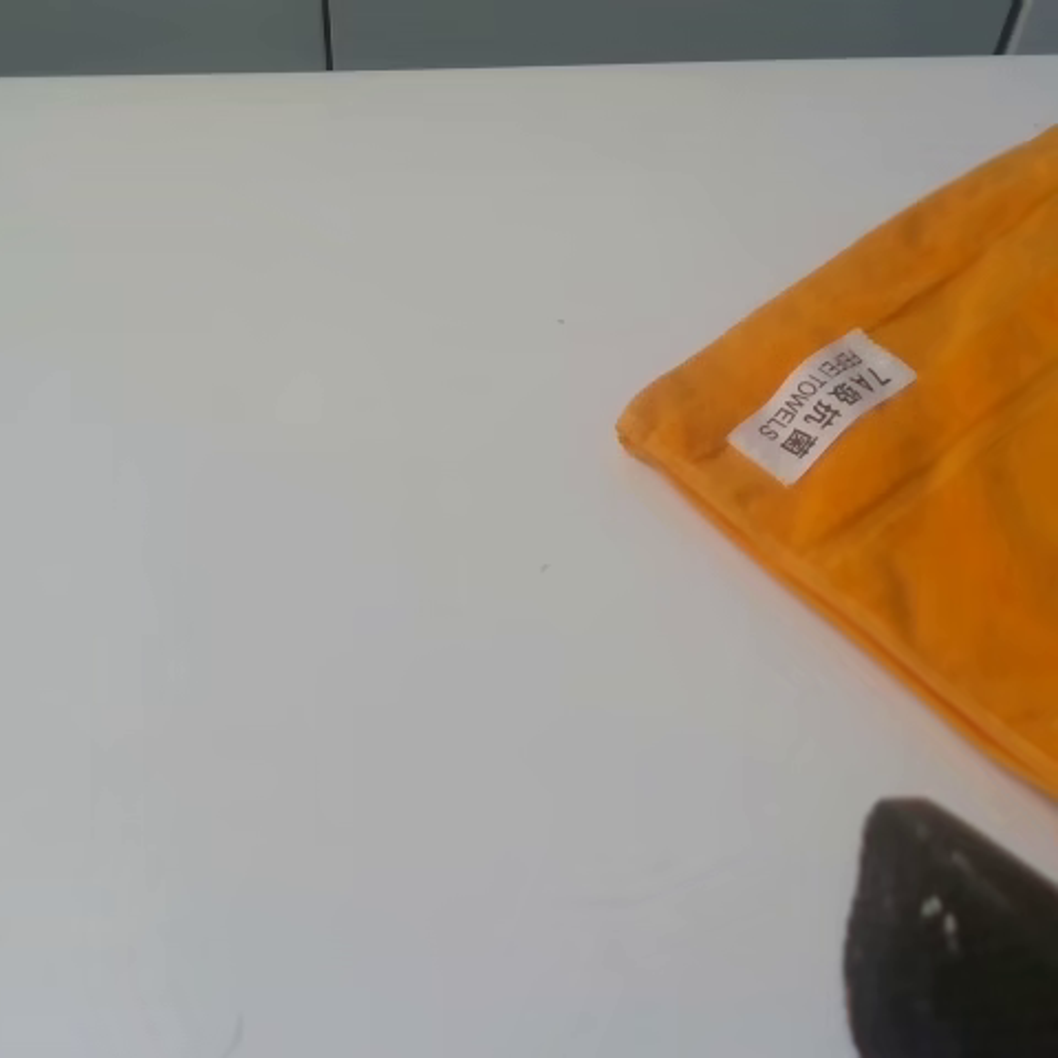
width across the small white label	29 millimetres
